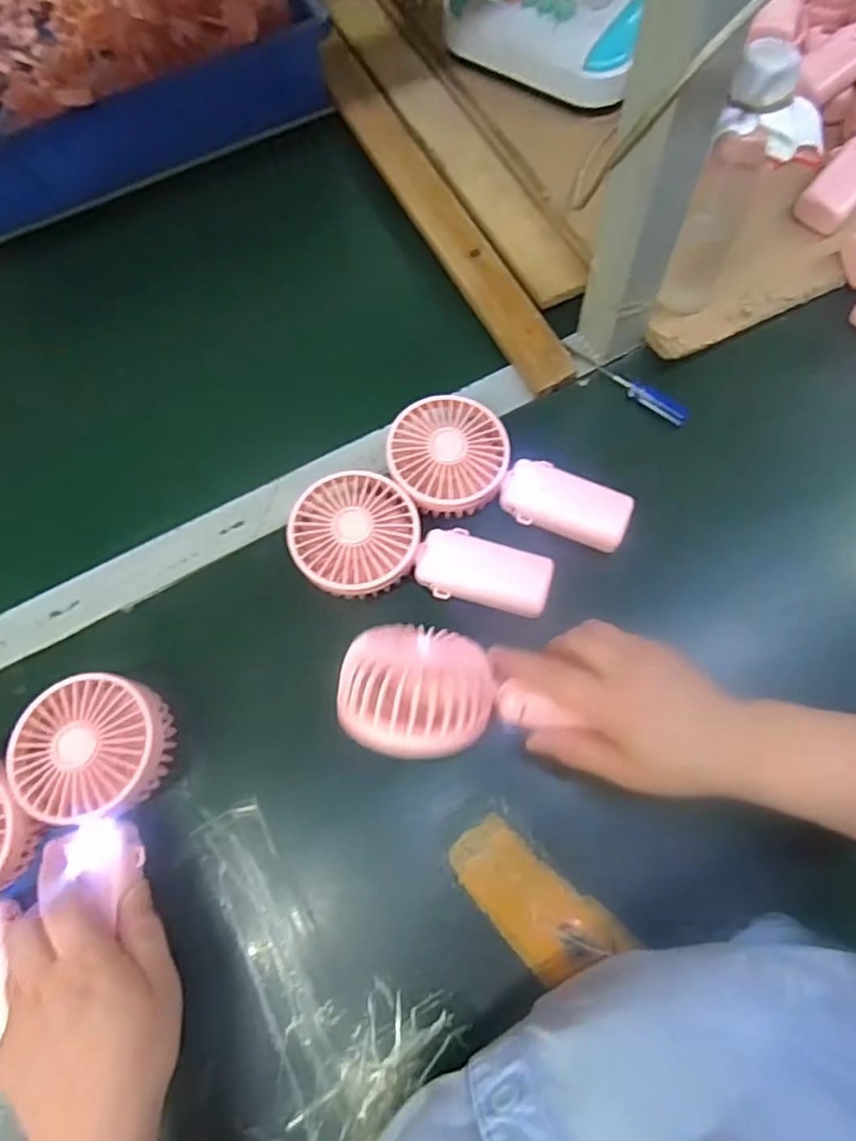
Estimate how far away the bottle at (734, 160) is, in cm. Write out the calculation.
Edge pixels: (783, 39), (688, 314)
True span parallel to the image plane: about 20.5 cm
Apparent span = sqrt((783 - 688)^2 + (314 - 39)^2) = 291 px
Focal length: about 600 px
Distance = focal length * true span / apparent span = 600 * 20.5 / 291 = 42.3 cm
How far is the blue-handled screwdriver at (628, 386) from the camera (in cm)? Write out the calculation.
Edge pixels: (563, 344), (688, 420)
True span parallel to the image plane: about 12.0 cm
Apparent span = sqrt((688 - 563)^2 + (420 - 344)^2) = 146 px
Distance = focal length * true span / apparent span = 600 * 12.0 / 146 = 49.3 cm
